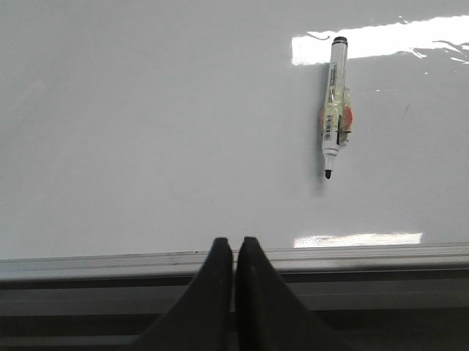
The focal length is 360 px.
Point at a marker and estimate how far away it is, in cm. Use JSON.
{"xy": [335, 80], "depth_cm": 33.5}
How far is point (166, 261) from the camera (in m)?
0.322
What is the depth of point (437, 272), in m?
0.309
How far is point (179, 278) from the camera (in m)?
0.319
